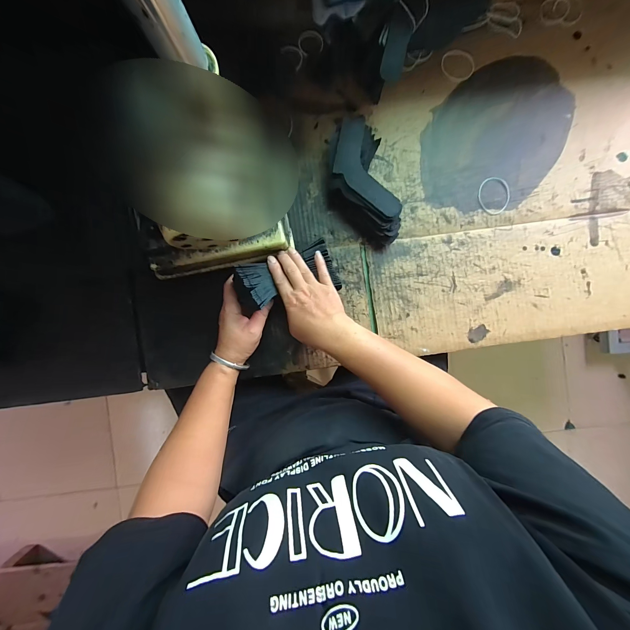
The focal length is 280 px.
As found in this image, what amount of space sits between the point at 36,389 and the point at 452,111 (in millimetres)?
885

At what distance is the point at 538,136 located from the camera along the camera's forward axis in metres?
0.47

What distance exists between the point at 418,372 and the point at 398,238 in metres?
0.24

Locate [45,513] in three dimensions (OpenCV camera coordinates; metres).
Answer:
(-1.158, 0.853, 1.193)

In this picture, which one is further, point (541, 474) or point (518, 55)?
point (518, 55)

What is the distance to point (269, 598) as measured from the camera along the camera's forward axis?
17.6cm

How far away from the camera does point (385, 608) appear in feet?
0.54

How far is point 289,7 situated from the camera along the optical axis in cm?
42.4

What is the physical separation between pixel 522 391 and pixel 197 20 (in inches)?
61.84

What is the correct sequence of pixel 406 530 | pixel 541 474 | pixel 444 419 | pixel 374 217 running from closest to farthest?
pixel 406 530
pixel 541 474
pixel 444 419
pixel 374 217

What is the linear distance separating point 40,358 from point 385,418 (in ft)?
2.02

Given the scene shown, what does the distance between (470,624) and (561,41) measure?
2.503 ft

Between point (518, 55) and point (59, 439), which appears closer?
point (518, 55)

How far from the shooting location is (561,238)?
0.47 meters

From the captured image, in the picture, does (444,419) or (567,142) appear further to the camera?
(567,142)

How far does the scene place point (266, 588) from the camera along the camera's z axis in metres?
0.18

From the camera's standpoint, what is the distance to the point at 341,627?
162 mm

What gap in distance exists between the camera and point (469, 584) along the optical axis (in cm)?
15.8

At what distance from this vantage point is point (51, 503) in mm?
1198

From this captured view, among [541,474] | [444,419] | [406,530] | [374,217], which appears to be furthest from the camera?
[374,217]

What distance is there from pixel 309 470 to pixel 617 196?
25.65 inches

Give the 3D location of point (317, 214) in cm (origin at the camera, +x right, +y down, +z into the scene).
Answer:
(0.4, -16.7, 46.2)

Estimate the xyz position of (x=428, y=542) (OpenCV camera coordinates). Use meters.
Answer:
(0.074, 0.149, 0.182)
